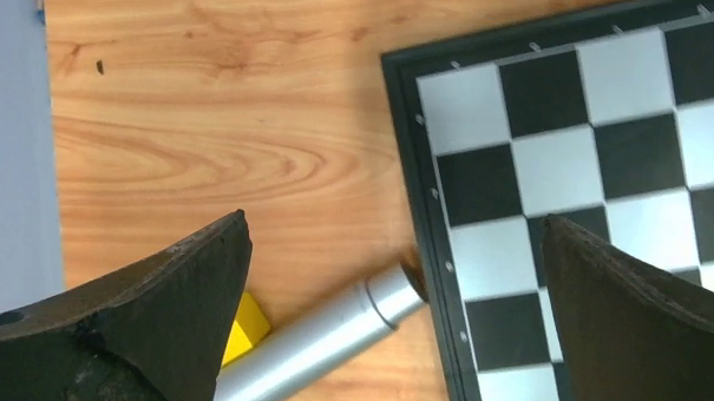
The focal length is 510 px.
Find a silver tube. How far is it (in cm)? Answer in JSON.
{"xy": [340, 329], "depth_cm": 24.7}
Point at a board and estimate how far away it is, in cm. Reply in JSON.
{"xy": [670, 117], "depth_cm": 22.1}
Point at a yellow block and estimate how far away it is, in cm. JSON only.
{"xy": [249, 329], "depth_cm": 26.4}
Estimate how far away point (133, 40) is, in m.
0.274
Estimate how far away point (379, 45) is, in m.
0.256
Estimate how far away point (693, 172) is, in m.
0.222
